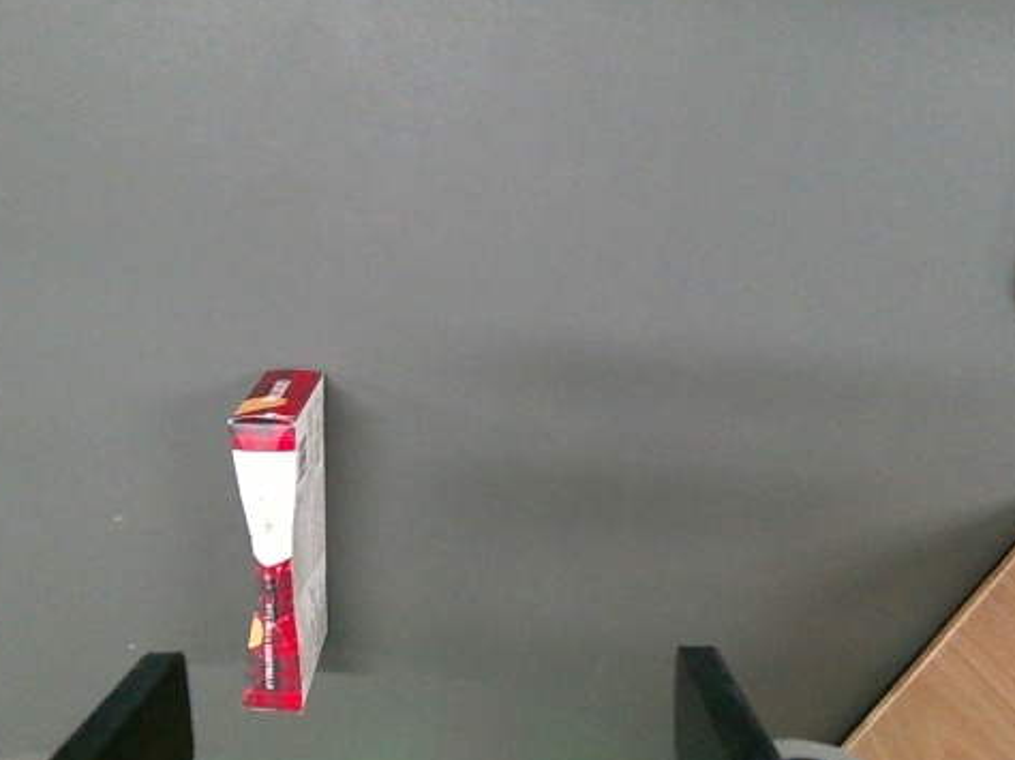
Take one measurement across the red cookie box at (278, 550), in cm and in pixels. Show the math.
Actual size ≈ 22.9 cm
Edges: (276, 371), (281, 711)
Size in pixels = √((281 - 276)² + (711 - 371)²) = 340 px
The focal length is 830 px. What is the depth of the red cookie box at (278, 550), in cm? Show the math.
Depth = focal length · actual size / size in pixels = 830 · 22.9 / 340 = 55.9 cm
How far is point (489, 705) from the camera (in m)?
0.67
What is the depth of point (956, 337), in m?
0.57
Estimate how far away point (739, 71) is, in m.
0.52
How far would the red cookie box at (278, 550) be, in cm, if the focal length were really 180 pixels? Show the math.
Depth = focal length · actual size / size in pixels = 180 · 22.9 / 340 = 12.1 cm
